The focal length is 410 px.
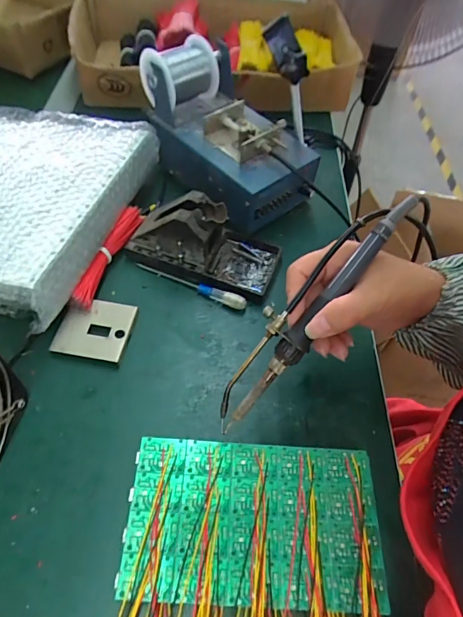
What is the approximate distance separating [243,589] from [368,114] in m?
1.111

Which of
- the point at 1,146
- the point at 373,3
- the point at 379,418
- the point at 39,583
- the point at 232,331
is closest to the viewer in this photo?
the point at 39,583

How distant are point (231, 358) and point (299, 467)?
0.121 m

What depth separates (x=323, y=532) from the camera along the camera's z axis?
28.5cm

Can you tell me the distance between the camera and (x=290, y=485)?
30.1 cm

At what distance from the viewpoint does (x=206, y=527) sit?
0.282 m

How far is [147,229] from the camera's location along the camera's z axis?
43.1 cm

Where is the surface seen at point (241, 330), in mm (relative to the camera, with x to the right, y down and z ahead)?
(10, 22, 413)

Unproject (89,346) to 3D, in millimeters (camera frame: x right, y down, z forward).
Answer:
(-131, 35, 377)

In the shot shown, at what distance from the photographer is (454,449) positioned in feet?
0.855

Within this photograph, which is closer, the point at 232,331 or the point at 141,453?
the point at 141,453

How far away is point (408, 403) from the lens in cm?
50.0

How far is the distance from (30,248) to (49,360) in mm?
103

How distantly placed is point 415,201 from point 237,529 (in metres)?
0.260

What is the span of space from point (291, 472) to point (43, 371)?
23.5 cm

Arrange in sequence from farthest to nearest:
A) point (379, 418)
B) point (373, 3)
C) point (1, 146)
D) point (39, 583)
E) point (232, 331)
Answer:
point (373, 3), point (1, 146), point (232, 331), point (379, 418), point (39, 583)

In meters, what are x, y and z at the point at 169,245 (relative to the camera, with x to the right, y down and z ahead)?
(-0.066, -0.066, 0.430)

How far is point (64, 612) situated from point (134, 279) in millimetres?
288

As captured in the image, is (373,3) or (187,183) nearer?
(187,183)

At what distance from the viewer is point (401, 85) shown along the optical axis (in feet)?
6.543

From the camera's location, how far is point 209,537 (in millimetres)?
279

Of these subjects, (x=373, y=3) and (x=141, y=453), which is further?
(x=373, y=3)

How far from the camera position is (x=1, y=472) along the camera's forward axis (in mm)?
314
